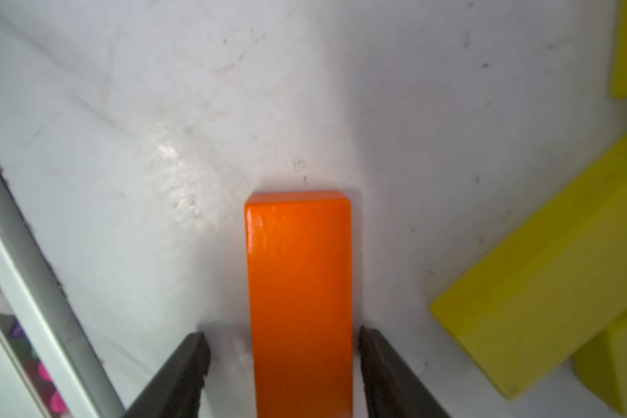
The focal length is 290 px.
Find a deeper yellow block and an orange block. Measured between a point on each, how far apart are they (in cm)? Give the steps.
Deeper yellow block: pixel (608, 238), depth ≈ 7.9 cm
Orange block: pixel (298, 226), depth ≈ 7.5 cm
Offset in the image plane ≈ 8.5 cm
Depth offset = 7.9 − 7.5 = 0.4 cm
Total distance = √(offset in the image plane² + depth offset²) = √(8.5² + 0.4²) = 8.5 cm
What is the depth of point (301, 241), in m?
0.07
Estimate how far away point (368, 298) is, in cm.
9.7
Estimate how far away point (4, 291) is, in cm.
9.8
